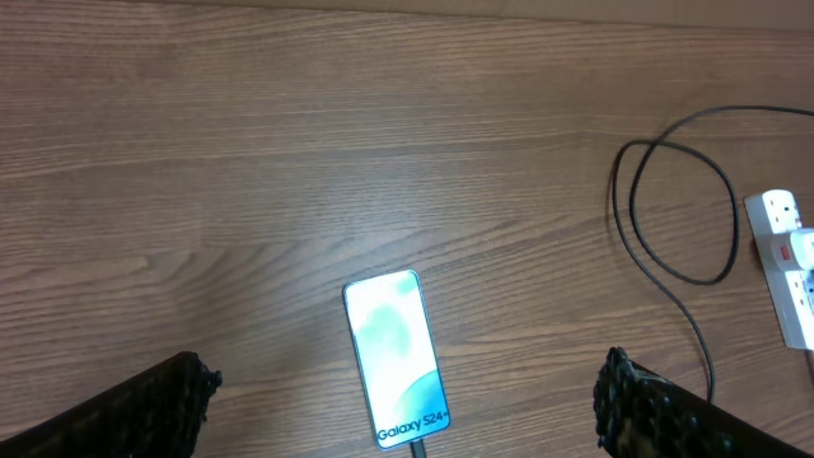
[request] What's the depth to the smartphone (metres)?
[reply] 0.399 m
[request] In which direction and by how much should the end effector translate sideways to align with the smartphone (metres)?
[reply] 0.007 m to the left
